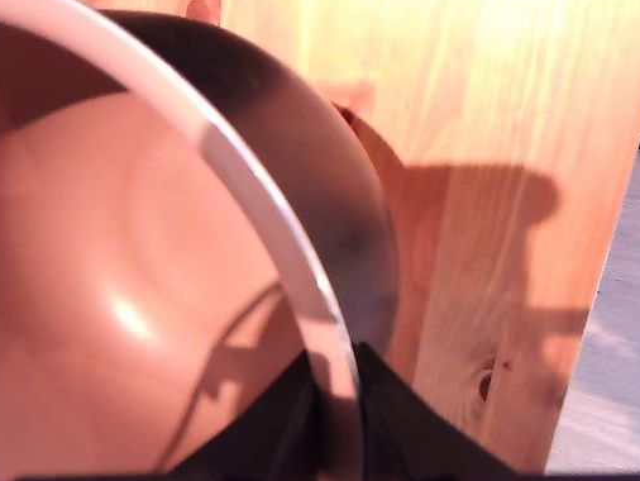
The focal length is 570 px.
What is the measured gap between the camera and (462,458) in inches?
3.23

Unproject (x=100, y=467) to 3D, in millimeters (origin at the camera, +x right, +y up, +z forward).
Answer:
(-68, -71, 179)

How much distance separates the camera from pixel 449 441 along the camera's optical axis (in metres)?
0.088

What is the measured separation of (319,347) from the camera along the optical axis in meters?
0.105

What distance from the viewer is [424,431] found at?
9.1cm

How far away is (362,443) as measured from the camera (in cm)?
11.1

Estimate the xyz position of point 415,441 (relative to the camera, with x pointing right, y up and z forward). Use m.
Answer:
(0.014, -0.030, 0.088)

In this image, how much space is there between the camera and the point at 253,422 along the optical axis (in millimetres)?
95

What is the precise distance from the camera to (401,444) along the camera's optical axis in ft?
0.285

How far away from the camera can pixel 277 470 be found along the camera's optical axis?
8.3cm
